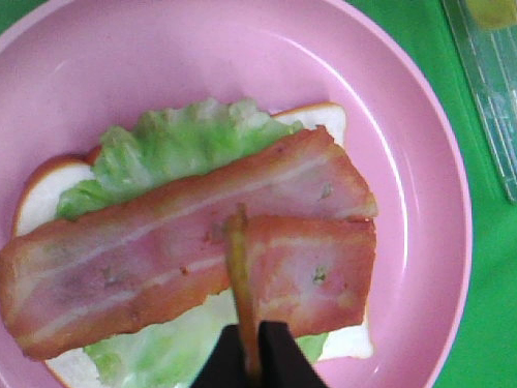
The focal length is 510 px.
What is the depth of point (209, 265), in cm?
18.2
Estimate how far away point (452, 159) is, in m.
0.21
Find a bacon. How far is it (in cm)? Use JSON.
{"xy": [123, 268], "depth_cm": 17.4}
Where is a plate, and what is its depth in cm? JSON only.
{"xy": [78, 67], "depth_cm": 18.1}
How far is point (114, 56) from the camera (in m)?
0.18
